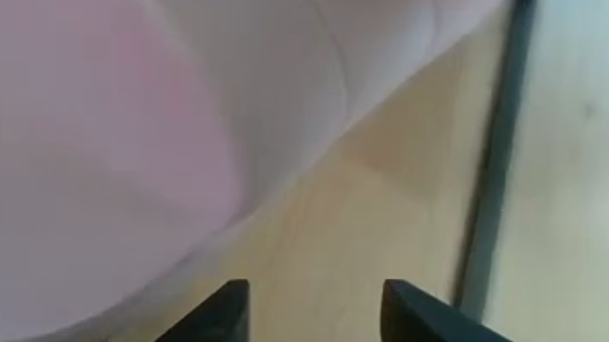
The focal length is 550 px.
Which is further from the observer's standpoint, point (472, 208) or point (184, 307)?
point (472, 208)

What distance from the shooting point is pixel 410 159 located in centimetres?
17.0

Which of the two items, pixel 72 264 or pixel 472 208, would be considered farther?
pixel 472 208

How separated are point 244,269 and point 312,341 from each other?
0.024m

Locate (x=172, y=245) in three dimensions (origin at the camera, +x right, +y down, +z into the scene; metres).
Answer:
(-0.029, 0.017, 0.118)

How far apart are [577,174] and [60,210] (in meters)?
0.186

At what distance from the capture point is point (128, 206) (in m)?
0.115

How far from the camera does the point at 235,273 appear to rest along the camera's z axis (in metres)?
0.125

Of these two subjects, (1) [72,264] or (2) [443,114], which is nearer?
(1) [72,264]

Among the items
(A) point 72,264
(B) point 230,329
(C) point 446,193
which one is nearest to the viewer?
(B) point 230,329

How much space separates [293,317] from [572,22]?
19.9 cm

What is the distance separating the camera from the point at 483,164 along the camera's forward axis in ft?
0.615

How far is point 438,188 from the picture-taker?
172 mm

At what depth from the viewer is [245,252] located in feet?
0.421

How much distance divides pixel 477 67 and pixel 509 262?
0.071m

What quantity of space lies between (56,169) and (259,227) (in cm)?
4.8

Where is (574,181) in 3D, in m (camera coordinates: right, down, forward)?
(0.099, 0.004, 0.213)

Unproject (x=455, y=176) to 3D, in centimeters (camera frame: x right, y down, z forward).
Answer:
(4.7, 0.2, 17.8)

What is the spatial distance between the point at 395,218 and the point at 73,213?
3.45 inches

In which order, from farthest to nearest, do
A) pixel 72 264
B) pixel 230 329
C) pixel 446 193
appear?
pixel 446 193 > pixel 72 264 > pixel 230 329

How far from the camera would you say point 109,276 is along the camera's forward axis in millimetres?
109

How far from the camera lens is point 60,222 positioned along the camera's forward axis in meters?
0.107

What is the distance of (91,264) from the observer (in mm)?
107
